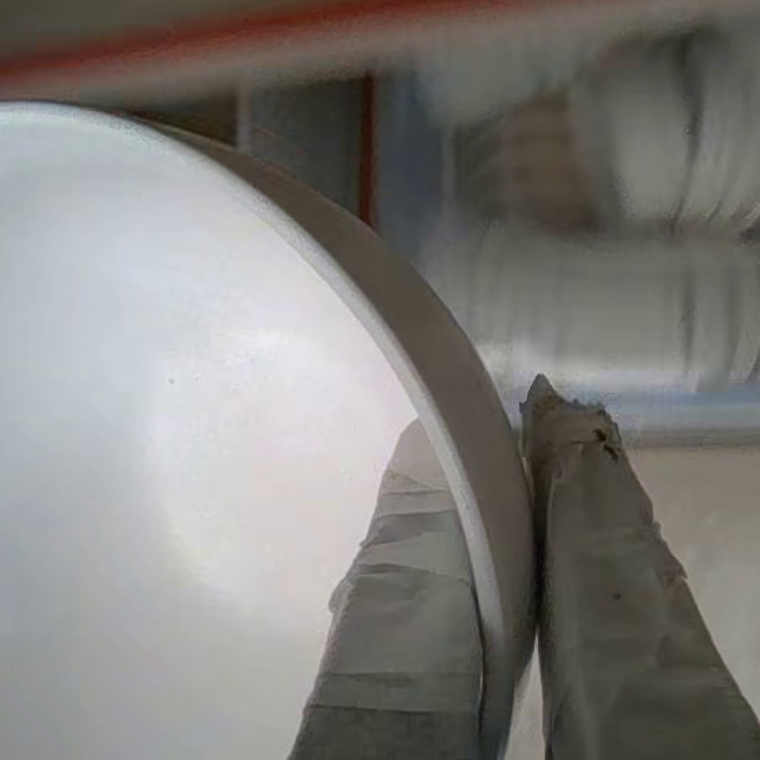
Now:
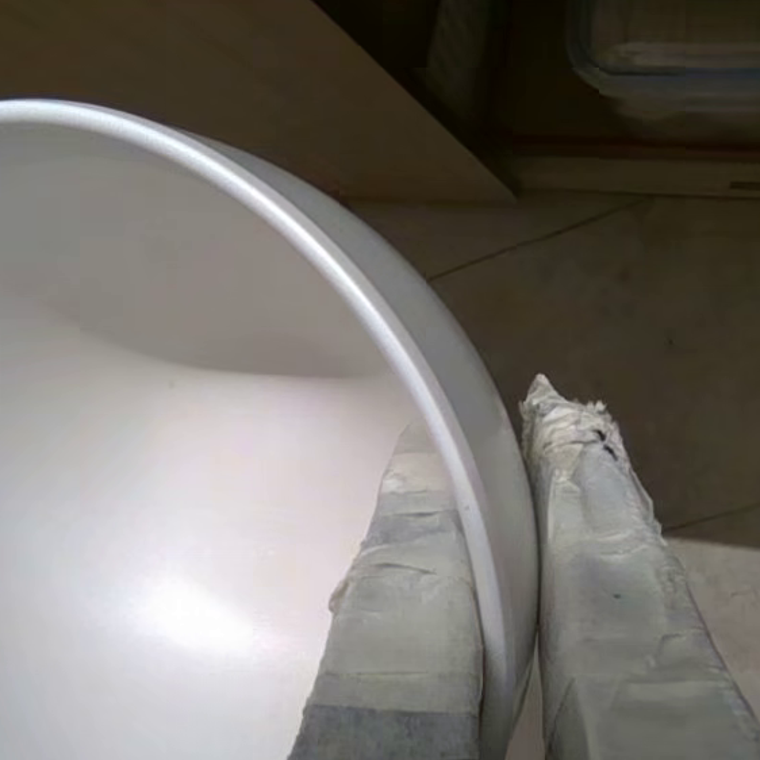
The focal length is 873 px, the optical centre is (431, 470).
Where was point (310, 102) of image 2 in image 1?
hidden
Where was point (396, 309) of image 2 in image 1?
moved
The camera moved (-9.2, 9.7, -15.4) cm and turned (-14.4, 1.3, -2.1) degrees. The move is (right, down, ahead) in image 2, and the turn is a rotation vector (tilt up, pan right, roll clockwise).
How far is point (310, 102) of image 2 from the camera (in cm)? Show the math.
Same point in image 1: hidden, so can't triangulate
Estimated depth ≈ 51.5 cm
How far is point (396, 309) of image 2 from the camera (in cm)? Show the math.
Same point in image 1: it moved, so can't triangulate
Estimated depth ≈ 10.4 cm
